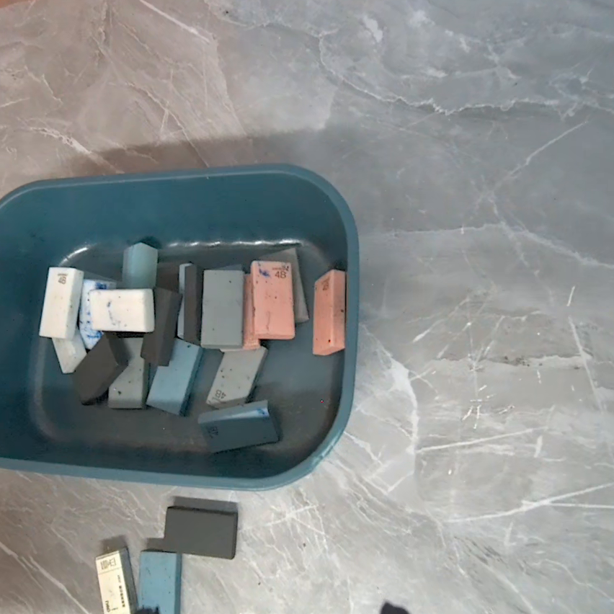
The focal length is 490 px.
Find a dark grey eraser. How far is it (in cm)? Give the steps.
Position in the image: (106, 362)
Opposite edges: (78, 396), (122, 340)
Size in the image = sqrt((122 - 78)**2 + (396 - 340)**2) = 71 px
Physical size ~ 4.8 cm
Distance from the camera = focal length * physical size / size in the image = 490 * 4.8 / 71 = 33.1 cm
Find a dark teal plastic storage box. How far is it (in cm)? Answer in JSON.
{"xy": [216, 217], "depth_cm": 31.4}
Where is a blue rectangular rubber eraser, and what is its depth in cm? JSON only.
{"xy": [158, 584], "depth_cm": 29.6}
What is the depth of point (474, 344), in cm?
28.9
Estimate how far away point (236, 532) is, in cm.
29.6
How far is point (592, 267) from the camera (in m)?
0.281
